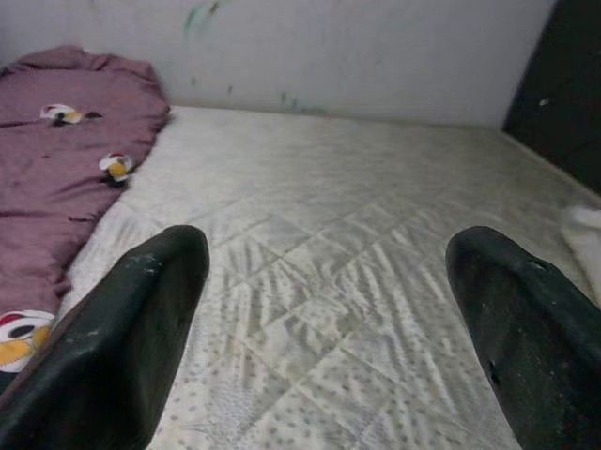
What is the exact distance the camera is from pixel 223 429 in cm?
41.5

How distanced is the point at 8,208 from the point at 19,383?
2.441 feet

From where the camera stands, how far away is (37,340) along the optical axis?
0.460 metres

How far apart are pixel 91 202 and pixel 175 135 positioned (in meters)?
0.384

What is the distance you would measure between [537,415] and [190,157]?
0.938 metres

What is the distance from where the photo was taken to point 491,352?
8.2 centimetres

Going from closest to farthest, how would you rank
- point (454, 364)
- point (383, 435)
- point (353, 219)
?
point (383, 435)
point (454, 364)
point (353, 219)

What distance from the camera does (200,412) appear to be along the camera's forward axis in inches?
16.83

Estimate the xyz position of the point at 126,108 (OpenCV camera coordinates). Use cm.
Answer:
(-46.9, -31.0, 100.3)

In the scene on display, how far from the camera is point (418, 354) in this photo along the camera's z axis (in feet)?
1.725

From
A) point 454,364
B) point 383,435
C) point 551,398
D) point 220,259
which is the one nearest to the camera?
point 551,398

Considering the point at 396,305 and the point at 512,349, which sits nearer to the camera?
the point at 512,349

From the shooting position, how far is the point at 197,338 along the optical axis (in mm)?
506

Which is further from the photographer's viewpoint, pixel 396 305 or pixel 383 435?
pixel 396 305

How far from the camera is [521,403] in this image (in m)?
0.071

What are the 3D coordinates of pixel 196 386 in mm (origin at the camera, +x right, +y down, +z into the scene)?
(-127, 191, 452)

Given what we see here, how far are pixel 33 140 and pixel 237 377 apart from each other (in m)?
0.739

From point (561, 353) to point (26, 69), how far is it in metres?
1.328

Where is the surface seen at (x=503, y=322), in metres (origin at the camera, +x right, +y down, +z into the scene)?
(0.040, 0.020, 0.076)

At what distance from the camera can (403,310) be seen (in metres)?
0.593

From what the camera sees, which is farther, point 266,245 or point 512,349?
point 266,245

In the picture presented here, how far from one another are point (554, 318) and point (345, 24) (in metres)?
1.279

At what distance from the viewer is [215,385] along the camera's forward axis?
1.495 ft
